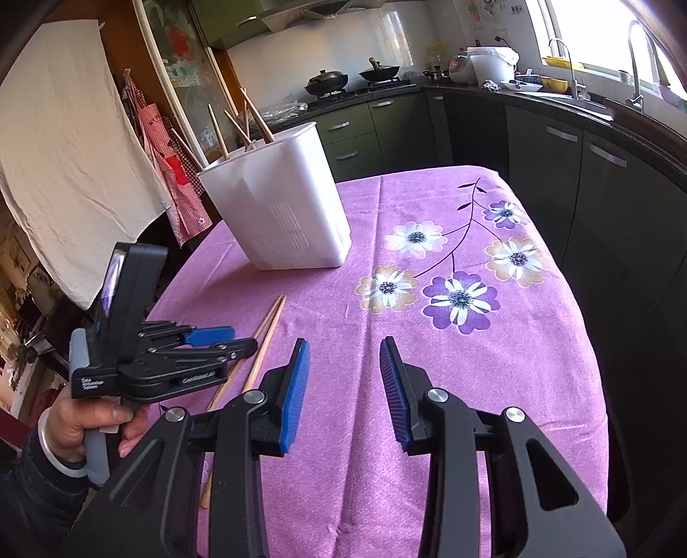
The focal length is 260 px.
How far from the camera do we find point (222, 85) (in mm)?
1372

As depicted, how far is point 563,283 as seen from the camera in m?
0.19

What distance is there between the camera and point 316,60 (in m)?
1.55

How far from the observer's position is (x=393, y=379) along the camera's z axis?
90mm

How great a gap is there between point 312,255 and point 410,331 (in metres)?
0.14

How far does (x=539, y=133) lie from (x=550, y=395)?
0.86 meters

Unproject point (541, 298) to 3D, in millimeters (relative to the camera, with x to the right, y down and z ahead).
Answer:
(183, 14, 191)

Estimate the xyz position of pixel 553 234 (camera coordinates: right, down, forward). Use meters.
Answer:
(0.755, -0.175, 0.706)

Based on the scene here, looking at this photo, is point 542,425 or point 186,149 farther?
point 186,149

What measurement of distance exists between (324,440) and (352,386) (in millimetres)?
48

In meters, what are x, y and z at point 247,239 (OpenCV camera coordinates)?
(-0.117, -0.054, 0.314)

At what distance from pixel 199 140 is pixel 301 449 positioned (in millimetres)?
1448

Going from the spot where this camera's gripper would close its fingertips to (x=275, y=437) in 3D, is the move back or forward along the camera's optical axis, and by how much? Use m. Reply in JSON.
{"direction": "back", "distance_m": 0.064}

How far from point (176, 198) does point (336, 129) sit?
108.6 cm

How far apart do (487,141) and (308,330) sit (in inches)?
47.34

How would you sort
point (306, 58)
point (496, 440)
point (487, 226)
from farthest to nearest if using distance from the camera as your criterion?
point (306, 58) → point (487, 226) → point (496, 440)

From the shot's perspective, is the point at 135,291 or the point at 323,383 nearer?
the point at 135,291

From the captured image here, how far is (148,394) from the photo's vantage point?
0.418 ft

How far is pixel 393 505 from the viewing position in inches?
4.80

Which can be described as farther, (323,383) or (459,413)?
(323,383)

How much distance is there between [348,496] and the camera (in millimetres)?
134

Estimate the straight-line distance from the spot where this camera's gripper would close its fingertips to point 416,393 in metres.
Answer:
0.06

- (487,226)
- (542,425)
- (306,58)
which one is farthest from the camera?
(306,58)

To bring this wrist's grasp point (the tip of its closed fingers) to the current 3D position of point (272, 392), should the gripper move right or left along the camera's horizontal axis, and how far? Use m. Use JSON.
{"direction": "left", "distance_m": 0.025}

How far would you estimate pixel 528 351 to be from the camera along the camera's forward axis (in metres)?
0.17

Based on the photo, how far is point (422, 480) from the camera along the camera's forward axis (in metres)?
0.13

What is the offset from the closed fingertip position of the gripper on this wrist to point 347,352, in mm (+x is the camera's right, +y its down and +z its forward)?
(4, 23, 94)
